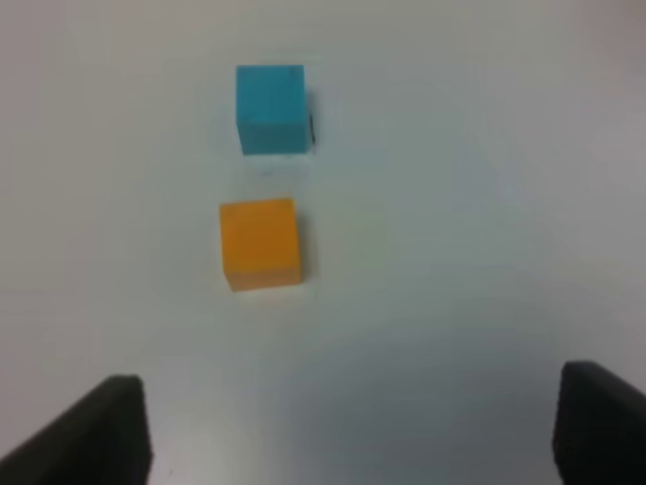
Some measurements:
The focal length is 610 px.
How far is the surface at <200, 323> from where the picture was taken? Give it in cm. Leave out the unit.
34.2
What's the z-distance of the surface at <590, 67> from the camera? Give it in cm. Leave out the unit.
40.6
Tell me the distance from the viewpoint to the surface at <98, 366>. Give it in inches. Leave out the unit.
13.2
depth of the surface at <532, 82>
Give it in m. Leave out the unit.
0.402
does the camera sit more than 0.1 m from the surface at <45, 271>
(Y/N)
Y
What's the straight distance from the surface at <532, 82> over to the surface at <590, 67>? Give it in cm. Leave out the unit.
4.2
